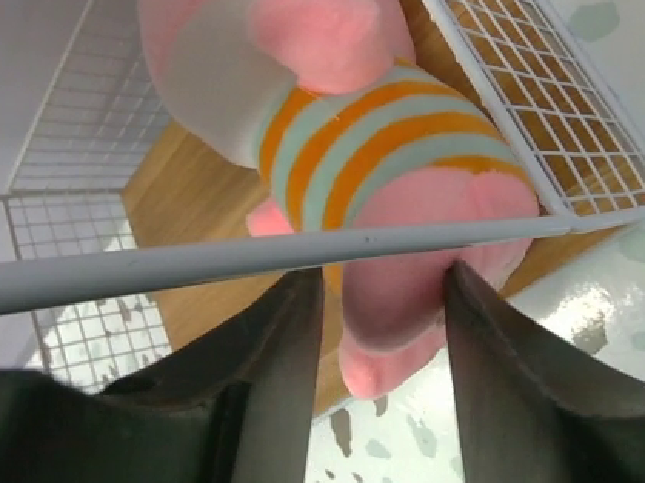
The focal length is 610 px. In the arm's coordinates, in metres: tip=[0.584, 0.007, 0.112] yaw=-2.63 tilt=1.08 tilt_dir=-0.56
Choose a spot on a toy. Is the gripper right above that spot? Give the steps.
Toy: pixel (279, 51)
Spot straight below the gripper: (539, 251)
Offset right in the picture ≈ -0.032 m
Offset up in the picture ≈ 0.058 m
Picture right, in the arm's axes = (cos(yaw), sin(yaw)) = (cos(-2.63), sin(-2.63)) = (-0.872, -0.490)
Picture up, in the arm's axes = (-sin(yaw), cos(yaw)) = (0.490, -0.872)
Move = offset right × picture right + offset up × picture up = -0.032 × (-0.872, -0.490) + 0.058 × (0.490, -0.872) = (0.056, -0.035) m
Target = tip + move = (0.584, 0.007) + (0.056, -0.035) = (0.640, -0.028) m
Distance to move = √(0.056² + (-0.035)²) = 0.066 m
Lined up (within 0.02 m)? 0.066 ≥ 0.02, so no
